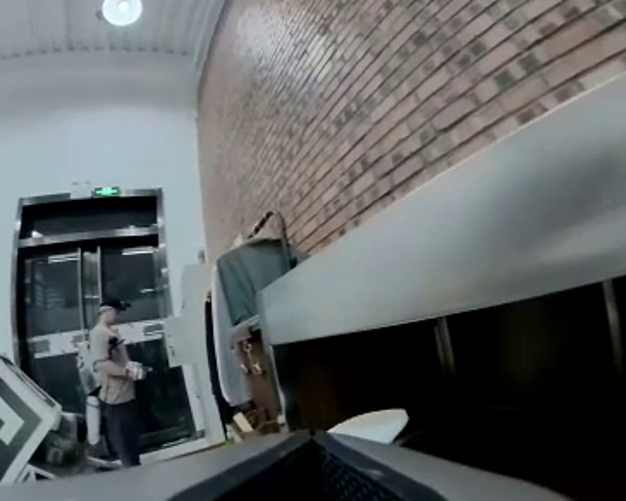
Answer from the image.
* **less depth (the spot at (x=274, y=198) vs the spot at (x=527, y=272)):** The spot at (x=527, y=272).
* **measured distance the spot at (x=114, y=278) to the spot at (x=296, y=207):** 2.9 m.
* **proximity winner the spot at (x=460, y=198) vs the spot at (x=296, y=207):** The spot at (x=460, y=198).
